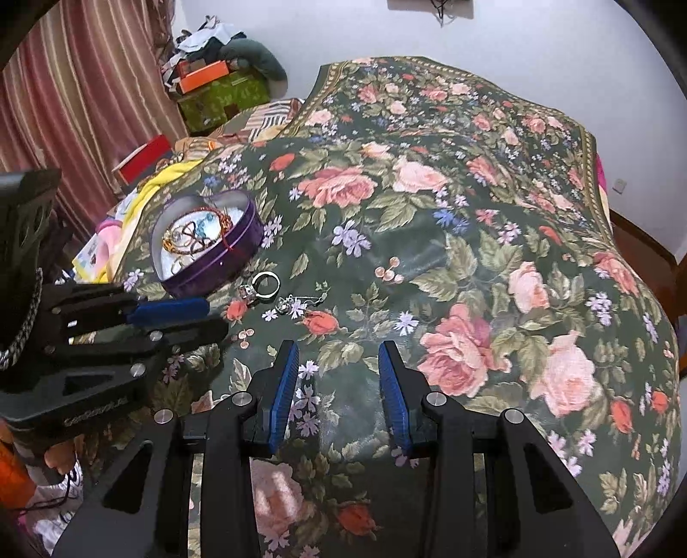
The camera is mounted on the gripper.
the point at [223, 113] range from camera: 117 centimeters
depth to the point at [474, 125]: 41 centimeters
measured depth of the point at [157, 247]: 19 centimeters
d(the point at [474, 125], the point at [478, 401]): 52 centimeters
line length the point at [223, 113] to the point at [141, 186]: 81 centimeters
farther target (the point at [400, 370], the point at [478, 401]): The point at [478, 401]
